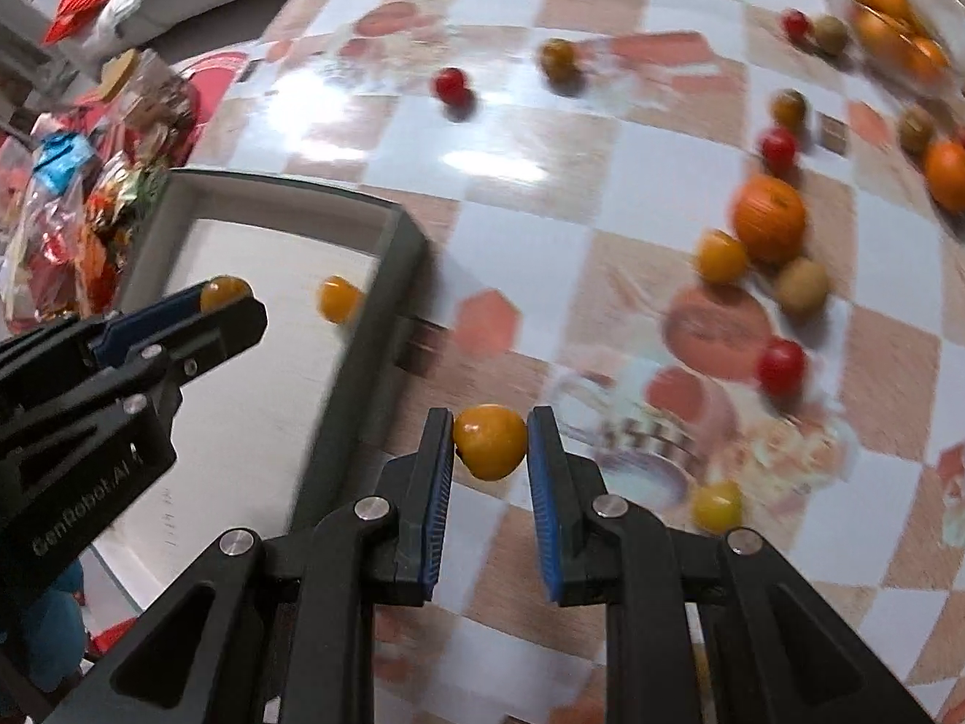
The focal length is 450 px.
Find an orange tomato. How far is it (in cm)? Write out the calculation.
Position in the image: (489, 440)
Edge pixels: (490, 403), (490, 482)
Size in pixels = 482 − 403 = 79 px
Physical size ≈ 2.1 cm
Depth = focal length × physical size / size in pixels = 450 × 2.1 / 79 = 12.0 cm
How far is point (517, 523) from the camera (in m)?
0.18
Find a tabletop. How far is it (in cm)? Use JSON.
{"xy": [572, 220], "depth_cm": 20.4}
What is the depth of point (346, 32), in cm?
28.5
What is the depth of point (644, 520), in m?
0.07
